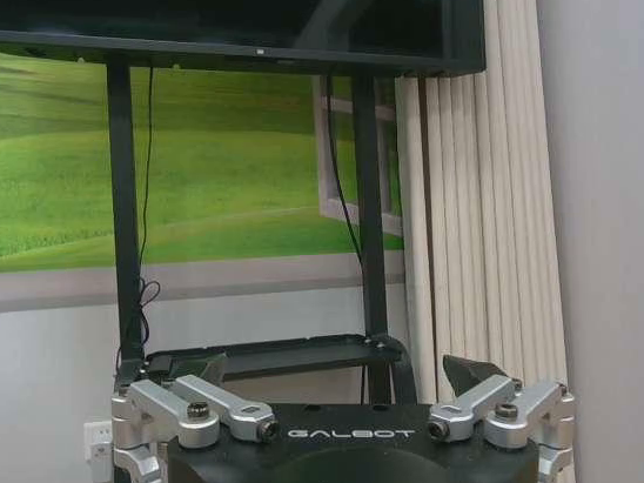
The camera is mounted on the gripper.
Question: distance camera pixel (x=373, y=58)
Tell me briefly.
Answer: Looks like 92.3 cm.

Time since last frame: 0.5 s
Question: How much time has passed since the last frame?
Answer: 0.5 seconds

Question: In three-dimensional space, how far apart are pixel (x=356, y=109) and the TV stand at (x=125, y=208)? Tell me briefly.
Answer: Straight line: 54.1 cm.

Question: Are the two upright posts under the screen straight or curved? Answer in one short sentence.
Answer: The two upright posts are straight.

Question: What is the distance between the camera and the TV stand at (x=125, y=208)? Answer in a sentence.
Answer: The TV stand at (x=125, y=208) sits about 88.9 cm away.

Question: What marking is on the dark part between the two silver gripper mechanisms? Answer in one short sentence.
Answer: It is marked with the word "GALBOT".

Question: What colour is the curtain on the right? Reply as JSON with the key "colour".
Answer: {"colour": "cream"}

